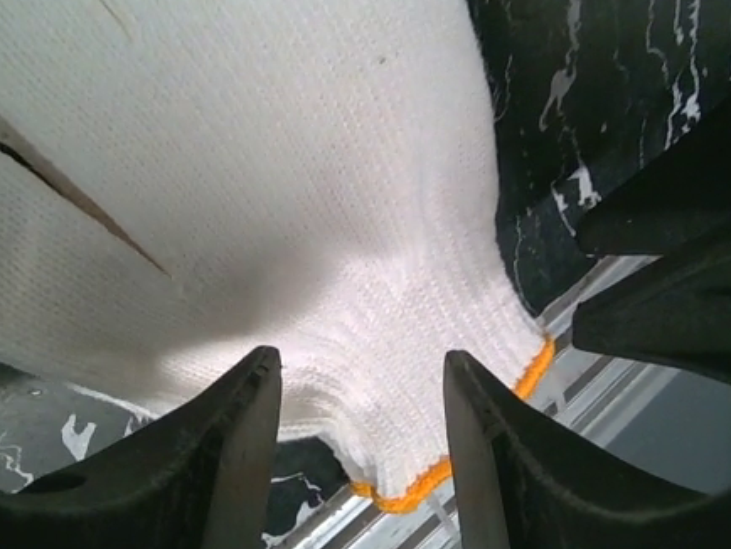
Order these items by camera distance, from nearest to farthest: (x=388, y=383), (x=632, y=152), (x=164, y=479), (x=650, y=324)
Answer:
(x=164, y=479) < (x=650, y=324) < (x=388, y=383) < (x=632, y=152)

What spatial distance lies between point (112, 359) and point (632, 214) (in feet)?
0.502

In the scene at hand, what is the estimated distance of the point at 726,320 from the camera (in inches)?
6.17

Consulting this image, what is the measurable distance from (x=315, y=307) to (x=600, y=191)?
0.434 ft

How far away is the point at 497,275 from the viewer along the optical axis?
198mm

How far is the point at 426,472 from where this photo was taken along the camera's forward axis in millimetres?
202

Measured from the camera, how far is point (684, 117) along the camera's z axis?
26.1cm

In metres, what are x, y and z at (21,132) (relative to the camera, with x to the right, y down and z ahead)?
(-0.064, -0.026, 0.122)

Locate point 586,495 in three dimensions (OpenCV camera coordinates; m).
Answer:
(0.023, 0.023, 0.067)

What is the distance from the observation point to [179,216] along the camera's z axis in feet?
0.469

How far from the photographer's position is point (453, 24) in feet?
0.546

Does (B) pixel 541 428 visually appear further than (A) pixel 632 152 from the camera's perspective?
No

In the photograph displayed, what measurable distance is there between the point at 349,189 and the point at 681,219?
0.105 meters

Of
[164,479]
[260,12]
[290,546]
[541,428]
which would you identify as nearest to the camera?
[164,479]

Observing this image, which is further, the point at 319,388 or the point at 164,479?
the point at 319,388

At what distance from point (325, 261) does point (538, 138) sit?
94 mm

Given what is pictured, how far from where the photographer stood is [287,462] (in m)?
0.203

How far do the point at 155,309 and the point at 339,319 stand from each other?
0.161ft

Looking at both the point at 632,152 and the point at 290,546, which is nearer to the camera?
the point at 290,546

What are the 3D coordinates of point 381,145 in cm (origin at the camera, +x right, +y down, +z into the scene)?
(0.4, -3.2, 16.4)

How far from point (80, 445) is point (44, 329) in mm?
44

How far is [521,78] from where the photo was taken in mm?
205

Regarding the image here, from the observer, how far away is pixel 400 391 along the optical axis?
19.0cm
